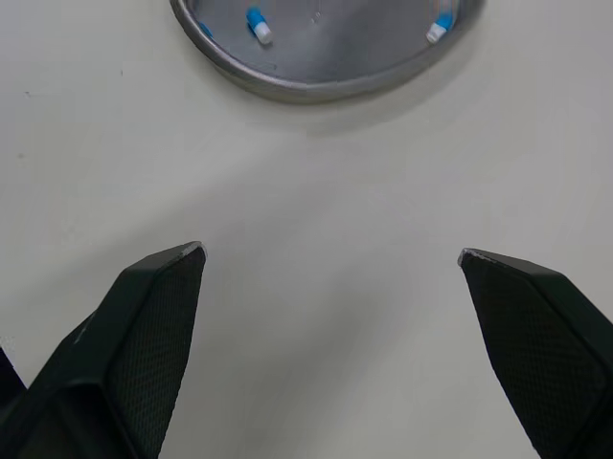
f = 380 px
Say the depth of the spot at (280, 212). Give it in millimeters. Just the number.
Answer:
173
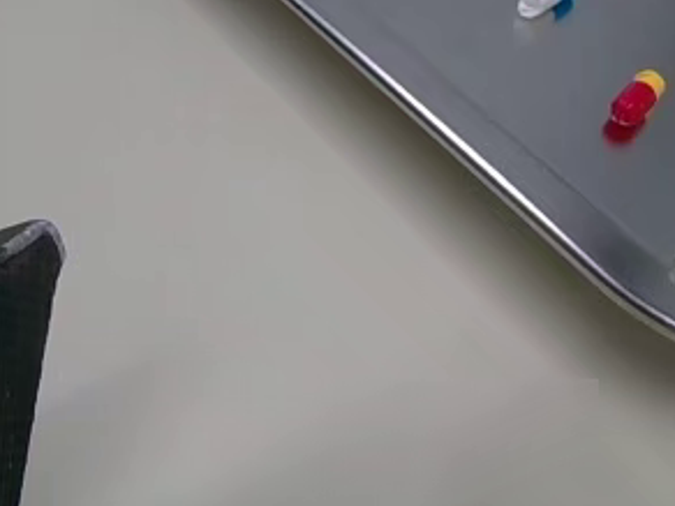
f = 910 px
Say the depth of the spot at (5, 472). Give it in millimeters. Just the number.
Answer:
83
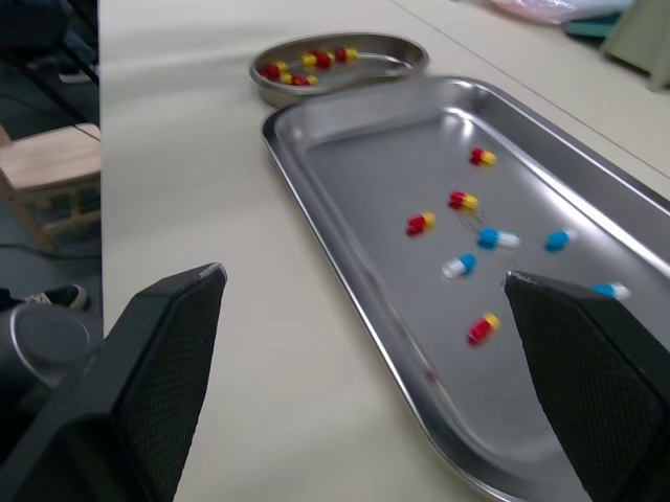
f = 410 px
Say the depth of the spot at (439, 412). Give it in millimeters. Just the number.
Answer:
163
